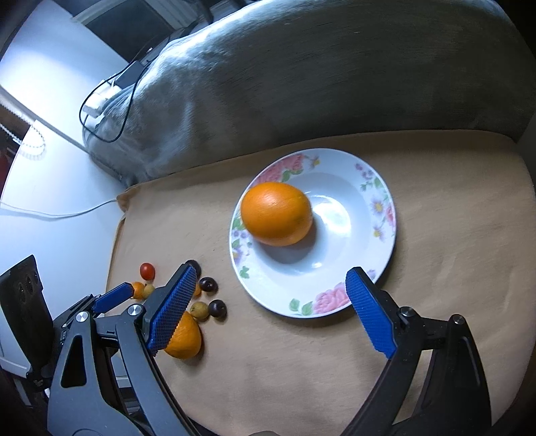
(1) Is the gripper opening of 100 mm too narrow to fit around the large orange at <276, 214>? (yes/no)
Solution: no
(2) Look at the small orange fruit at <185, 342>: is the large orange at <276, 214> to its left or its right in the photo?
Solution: right
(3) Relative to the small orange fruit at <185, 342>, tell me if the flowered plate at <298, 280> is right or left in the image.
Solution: right
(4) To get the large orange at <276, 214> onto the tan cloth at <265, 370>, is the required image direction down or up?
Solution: down
